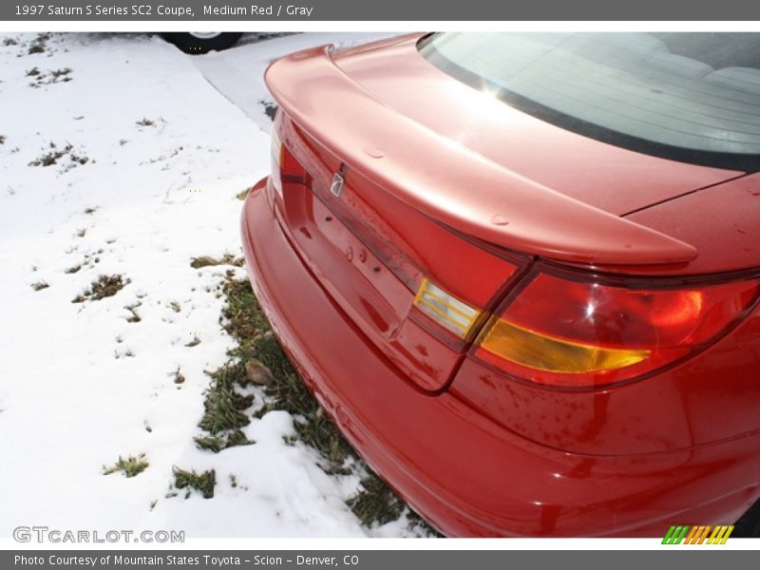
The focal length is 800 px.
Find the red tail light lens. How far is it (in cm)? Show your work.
Pixel: (284, 163)
Endpoints: (275, 124), (281, 196)
Span in pixels = √((281 - 275)² + (196 - 124)²) = 72 px
Actual span ≈ 16.0 cm
Distance = focal length · actual span / span in pixels = 800 · 16.0 / 72 = 177.8 cm
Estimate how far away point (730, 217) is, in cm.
131.5
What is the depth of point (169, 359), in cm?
219.8
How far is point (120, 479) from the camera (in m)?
1.852
